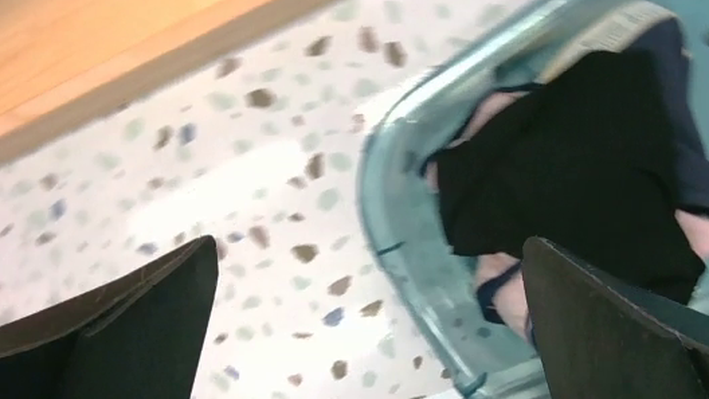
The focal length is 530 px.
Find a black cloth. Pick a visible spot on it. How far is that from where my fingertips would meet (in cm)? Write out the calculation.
Where the fingertips would meet: pixel (368, 250), depth ≈ 14.9 cm
Black cloth: pixel (572, 165), depth ≈ 29.9 cm
Ahead = object depth - fingertip depth = 29.9 - 14.9 = 15.0 cm
Right of the fingertips ≈ 11.4 cm
Down from the fingertips ≈ -3.0 cm
Total distance = √(ahead² + right² + down²) = √(15.0² + 11.4² + (-3.0)²) = 19.1 cm
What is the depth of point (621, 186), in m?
0.29
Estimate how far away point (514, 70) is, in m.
0.36
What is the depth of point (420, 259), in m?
0.34
